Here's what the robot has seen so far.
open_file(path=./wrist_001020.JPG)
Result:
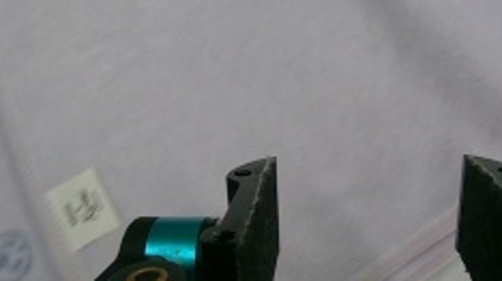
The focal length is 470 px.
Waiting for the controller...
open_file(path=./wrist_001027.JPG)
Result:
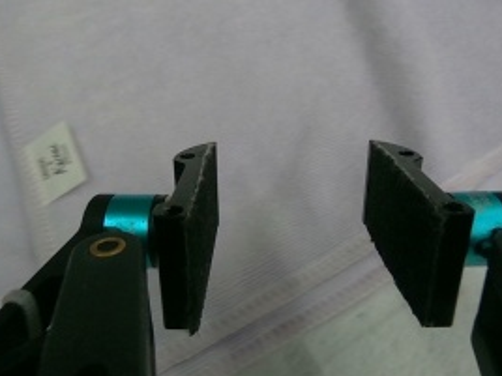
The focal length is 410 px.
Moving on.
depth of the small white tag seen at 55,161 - 0.156 m.
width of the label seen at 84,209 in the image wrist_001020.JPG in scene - 0.021 m.
